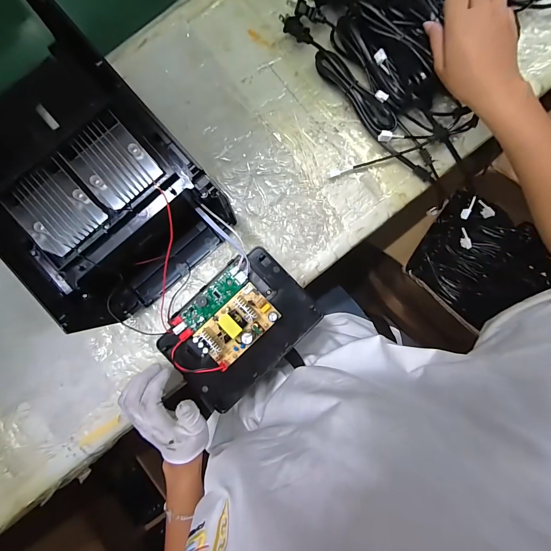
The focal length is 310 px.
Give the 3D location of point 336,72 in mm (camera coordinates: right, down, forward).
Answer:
(82, -276, 418)

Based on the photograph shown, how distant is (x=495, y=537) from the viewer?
0.170 meters

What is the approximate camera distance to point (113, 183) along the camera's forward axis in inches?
12.36

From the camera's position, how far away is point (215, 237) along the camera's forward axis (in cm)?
41.5

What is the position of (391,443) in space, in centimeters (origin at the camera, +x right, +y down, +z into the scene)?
(9.2, 13.3, 24.5)

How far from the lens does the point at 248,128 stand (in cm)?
42.7

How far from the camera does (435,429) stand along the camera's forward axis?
24.3cm

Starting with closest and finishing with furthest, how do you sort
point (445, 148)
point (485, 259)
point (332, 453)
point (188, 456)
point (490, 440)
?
point (490, 440) < point (332, 453) < point (188, 456) < point (445, 148) < point (485, 259)

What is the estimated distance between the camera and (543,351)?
255mm

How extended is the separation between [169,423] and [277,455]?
0.124 meters

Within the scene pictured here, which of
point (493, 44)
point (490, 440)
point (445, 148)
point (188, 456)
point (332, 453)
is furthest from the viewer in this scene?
point (445, 148)

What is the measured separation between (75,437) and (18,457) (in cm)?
7.6

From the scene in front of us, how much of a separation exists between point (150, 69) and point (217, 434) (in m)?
0.591

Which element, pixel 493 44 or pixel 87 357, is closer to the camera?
pixel 493 44

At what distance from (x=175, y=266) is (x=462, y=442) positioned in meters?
0.358

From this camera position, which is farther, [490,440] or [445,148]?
[445,148]

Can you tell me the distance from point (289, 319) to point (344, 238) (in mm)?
133

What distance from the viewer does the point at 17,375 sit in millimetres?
405

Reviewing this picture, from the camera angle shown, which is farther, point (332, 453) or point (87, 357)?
point (87, 357)

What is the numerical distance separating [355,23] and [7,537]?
4.208 ft

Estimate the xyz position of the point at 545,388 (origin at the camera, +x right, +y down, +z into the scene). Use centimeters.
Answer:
(20.4, 8.5, 23.3)

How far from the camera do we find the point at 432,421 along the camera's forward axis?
0.822ft

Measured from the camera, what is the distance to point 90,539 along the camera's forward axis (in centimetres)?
84.4
